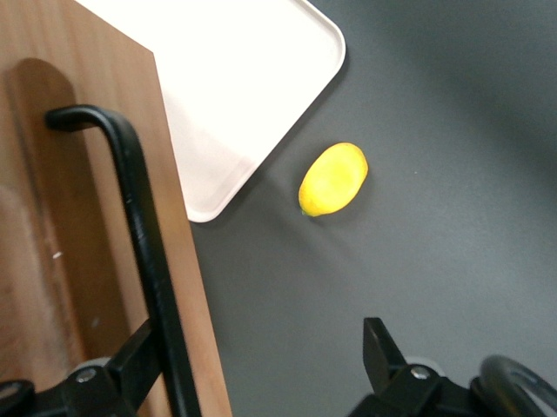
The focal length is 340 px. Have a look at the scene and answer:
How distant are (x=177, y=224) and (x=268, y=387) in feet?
1.010

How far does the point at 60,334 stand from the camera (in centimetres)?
12.2

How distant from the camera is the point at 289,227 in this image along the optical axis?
1.279 feet

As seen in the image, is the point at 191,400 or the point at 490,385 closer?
the point at 490,385

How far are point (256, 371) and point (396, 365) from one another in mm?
360

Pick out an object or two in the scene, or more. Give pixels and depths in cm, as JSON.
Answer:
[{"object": "yellow lemon", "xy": [332, 179], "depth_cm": 33.3}, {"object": "cream tray", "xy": [235, 88], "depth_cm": 37.9}]

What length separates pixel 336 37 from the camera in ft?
1.155

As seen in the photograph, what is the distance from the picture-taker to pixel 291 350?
1.339 feet

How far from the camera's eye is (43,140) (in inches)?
5.12

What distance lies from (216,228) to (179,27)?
236 millimetres

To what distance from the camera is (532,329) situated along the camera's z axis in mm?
356

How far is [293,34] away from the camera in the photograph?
0.361 m

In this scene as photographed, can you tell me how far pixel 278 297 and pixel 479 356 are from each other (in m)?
0.235

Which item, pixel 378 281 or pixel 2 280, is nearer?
pixel 2 280

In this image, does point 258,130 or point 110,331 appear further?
point 258,130

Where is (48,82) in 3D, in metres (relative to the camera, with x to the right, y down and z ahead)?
(-0.096, -0.052, 0.137)

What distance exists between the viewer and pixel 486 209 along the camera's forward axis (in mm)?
350

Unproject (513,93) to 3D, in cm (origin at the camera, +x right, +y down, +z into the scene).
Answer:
(23.0, -11.6, 33.2)
